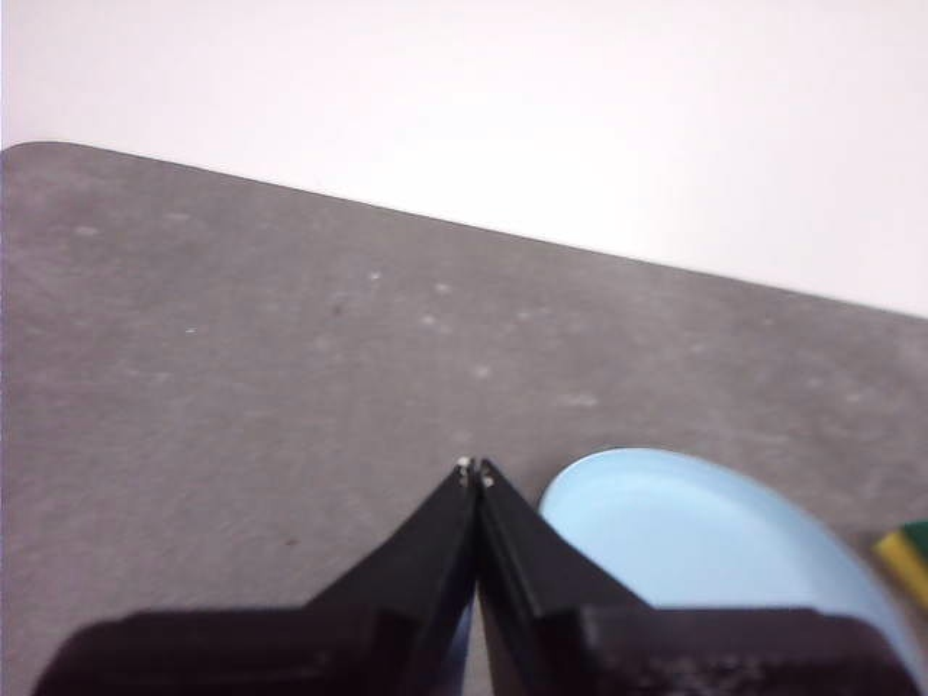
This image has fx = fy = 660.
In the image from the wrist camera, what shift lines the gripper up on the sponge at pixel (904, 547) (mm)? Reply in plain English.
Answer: Roughly 281mm to the right and 201mm down.
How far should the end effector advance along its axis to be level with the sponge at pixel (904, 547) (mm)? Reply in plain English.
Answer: Approx. 245mm.
